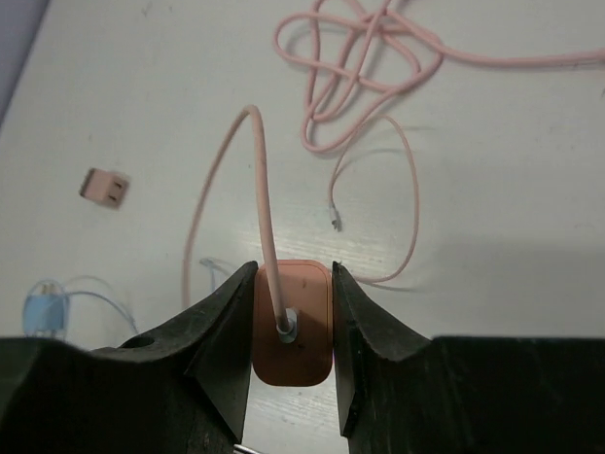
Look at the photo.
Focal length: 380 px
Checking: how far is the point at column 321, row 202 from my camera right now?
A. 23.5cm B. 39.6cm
B
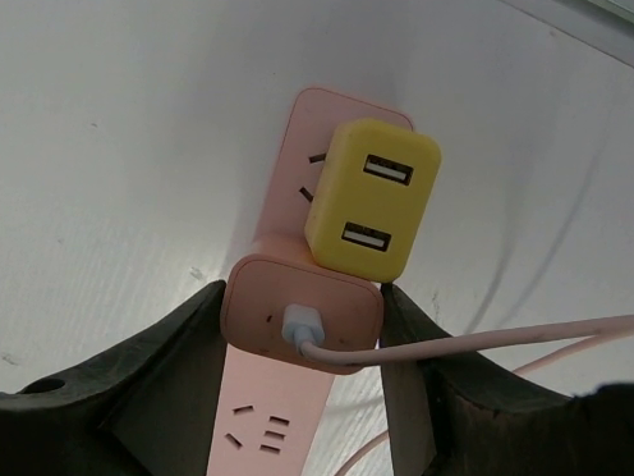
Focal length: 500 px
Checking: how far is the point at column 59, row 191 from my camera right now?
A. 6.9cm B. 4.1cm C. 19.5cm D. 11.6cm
C
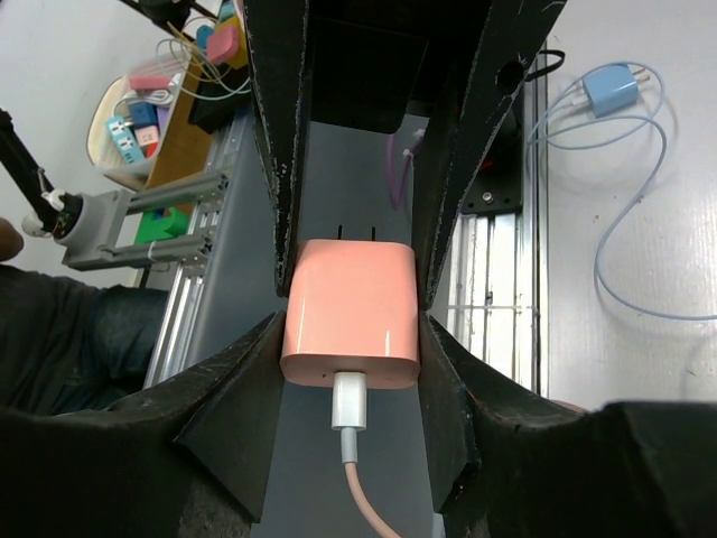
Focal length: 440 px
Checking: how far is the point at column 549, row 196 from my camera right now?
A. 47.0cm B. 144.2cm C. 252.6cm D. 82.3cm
A
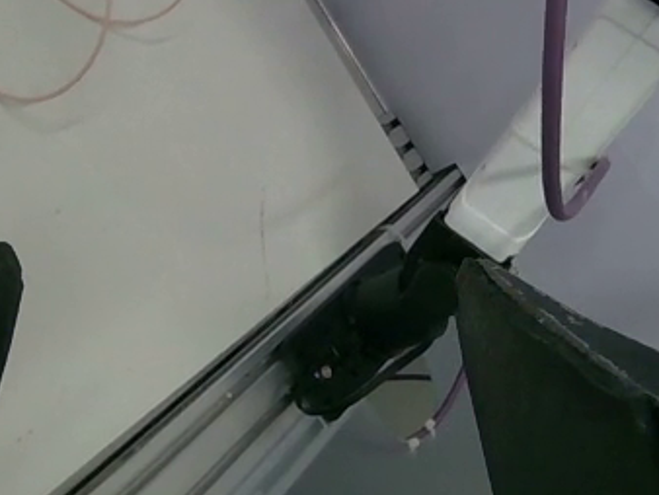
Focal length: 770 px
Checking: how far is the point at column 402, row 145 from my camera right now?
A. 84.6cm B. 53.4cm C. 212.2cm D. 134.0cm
A
